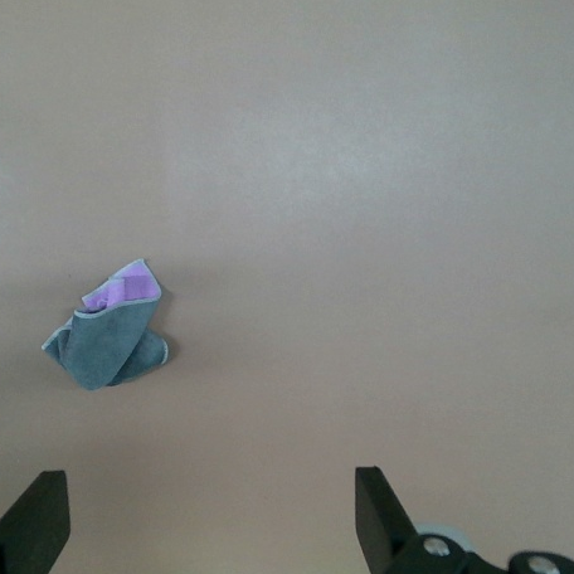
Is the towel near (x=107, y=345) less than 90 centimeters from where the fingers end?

yes

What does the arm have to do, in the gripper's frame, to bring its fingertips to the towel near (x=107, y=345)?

left by 14.5 centimeters / down by 4.3 centimeters / forward by 39.8 centimeters

